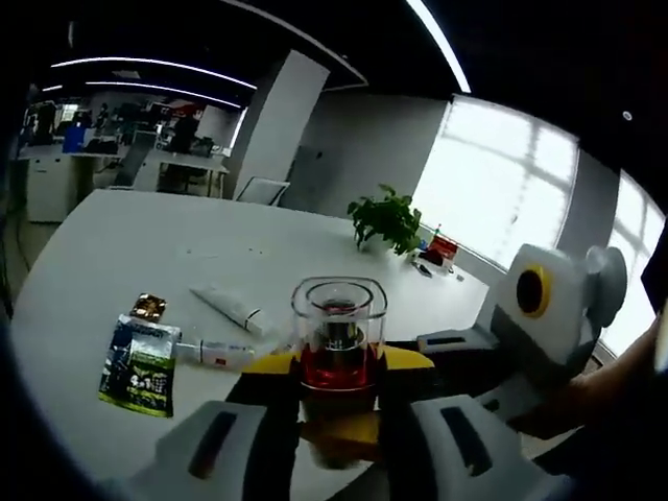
Prompt: need distance pixel (335, 140) to pixel (468, 222)
In meters, please.
Response: 2.34 m

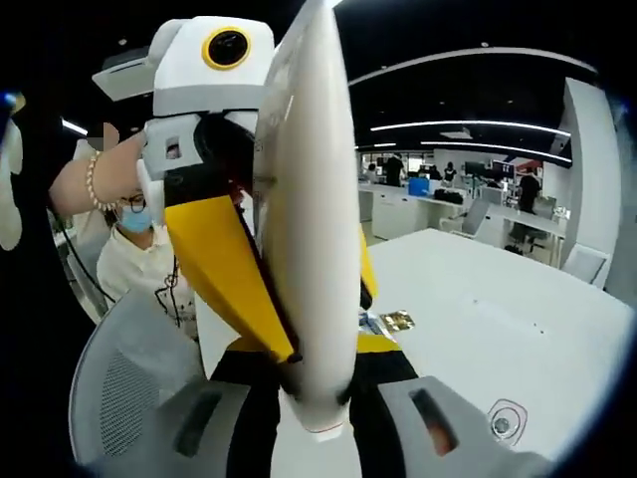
Prompt: need distance pixel (401, 294) to pixel (418, 142)
In meters, please.
Response: 5.75 m

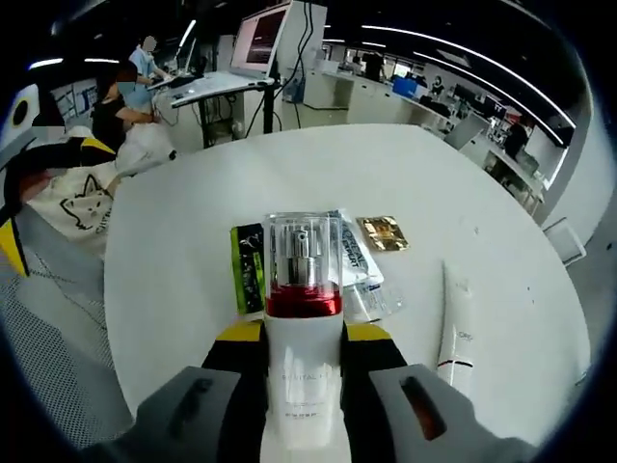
Prompt: need distance pixel (402, 99) to pixel (361, 81)
In meters, please.
Response: 0.70 m

